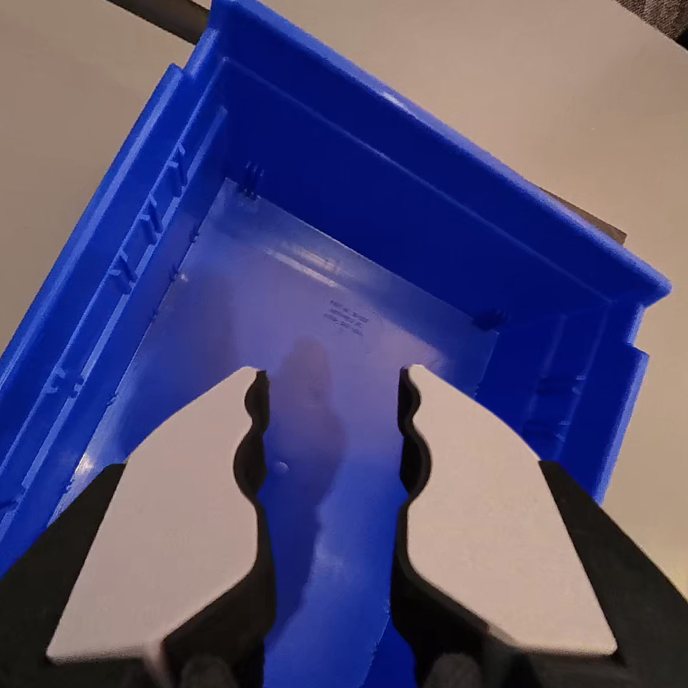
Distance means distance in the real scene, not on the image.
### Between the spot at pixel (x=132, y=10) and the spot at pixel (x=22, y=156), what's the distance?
~97 mm.

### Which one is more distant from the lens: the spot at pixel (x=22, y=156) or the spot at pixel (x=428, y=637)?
The spot at pixel (x=22, y=156).

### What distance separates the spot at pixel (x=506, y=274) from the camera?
~253 mm.

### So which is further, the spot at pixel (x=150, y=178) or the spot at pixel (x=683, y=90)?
The spot at pixel (x=683, y=90).

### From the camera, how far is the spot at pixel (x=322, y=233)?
~281 mm.

